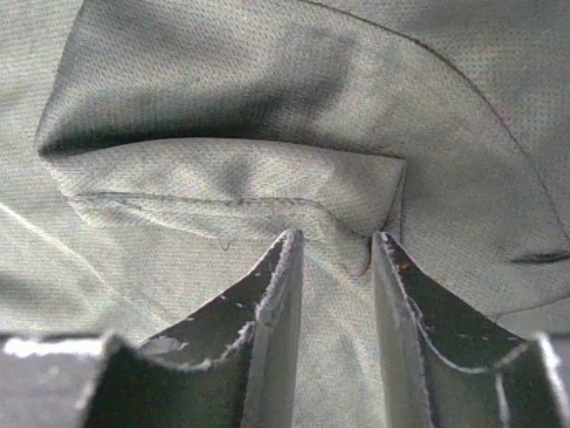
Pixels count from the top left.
The gripper's remaining advance to be level with the cloth at (491, 51) is 0.028 meters.
The arm's lateral step to align the jaws with the cloth at (491, 51) is 0.039 meters to the right.
